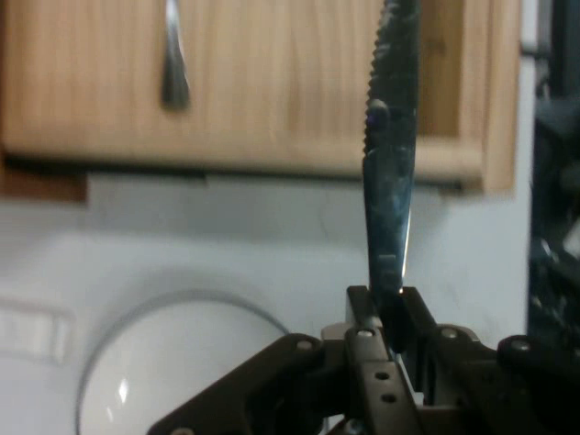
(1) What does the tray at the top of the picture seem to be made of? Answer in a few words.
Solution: Light-colored wood
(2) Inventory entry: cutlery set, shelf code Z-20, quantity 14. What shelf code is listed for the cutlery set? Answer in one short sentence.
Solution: The shelf code is Z-20.
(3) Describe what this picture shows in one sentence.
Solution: A black robotic gripper holds a shiny serrated knife above a white surface, with a round white plate below and a wooden tray holding another metal utensil nearby.
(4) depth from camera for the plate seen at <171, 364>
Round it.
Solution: 16 in
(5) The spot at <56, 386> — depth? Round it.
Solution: 16 in
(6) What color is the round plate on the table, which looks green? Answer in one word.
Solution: White
